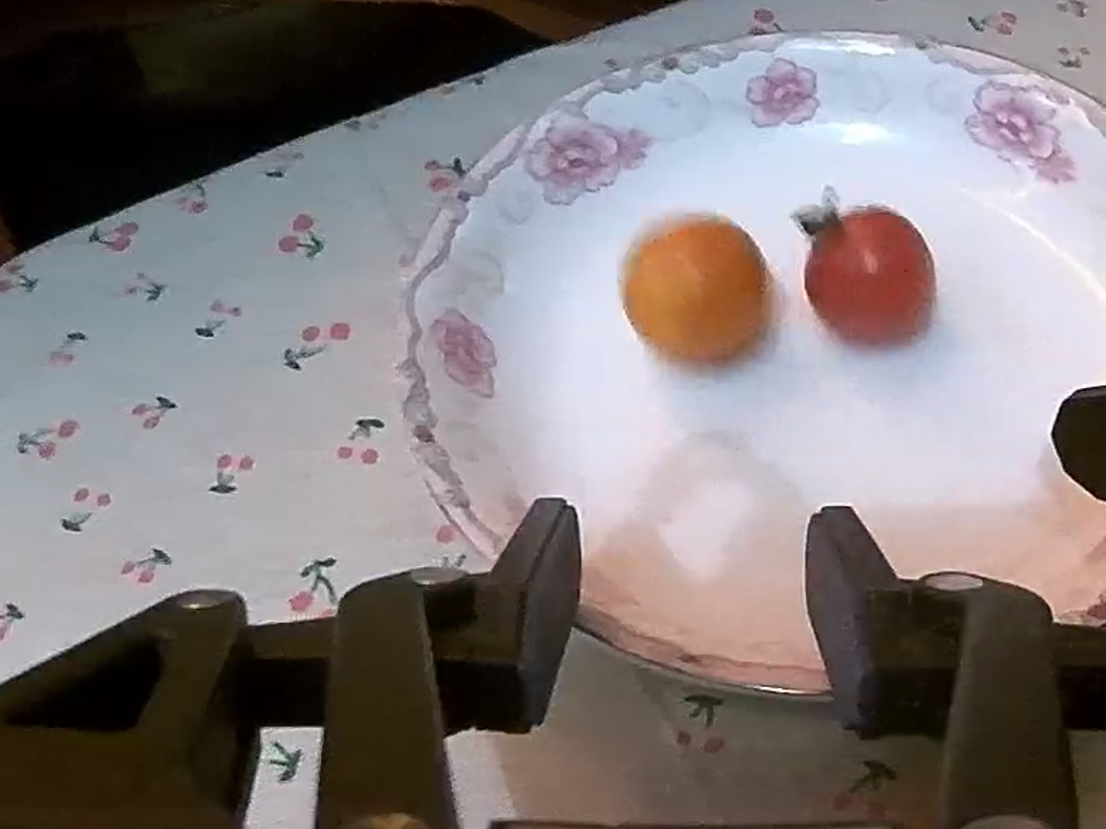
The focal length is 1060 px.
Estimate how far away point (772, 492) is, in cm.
21.5
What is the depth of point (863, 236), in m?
0.23
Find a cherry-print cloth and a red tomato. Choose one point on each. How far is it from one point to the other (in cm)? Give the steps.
Cherry-print cloth: pixel (117, 374), depth ≈ 25.6 cm
Red tomato: pixel (870, 273), depth ≈ 22.5 cm
Offset across the image ≈ 19.6 cm
Depth offset = 25.6 - 22.5 = 3.1 cm
Distance = √(offset across the image² + depth offset²) = √(19.6² + 3.1²) = 19.8 cm
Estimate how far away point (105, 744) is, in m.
0.07
